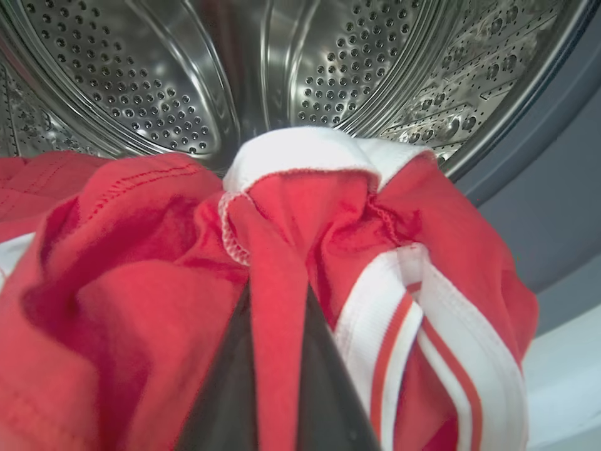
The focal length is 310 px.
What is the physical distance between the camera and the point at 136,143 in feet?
1.32

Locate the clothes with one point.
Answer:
[127, 301]

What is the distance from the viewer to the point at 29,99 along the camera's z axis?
1.025 ft

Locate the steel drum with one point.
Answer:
[157,94]

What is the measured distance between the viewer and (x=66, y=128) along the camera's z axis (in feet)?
1.12

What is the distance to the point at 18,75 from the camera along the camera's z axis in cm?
30.7

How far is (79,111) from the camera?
1.203ft

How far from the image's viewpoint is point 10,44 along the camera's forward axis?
0.30m

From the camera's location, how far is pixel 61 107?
0.35 metres

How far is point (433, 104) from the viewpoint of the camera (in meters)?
0.35
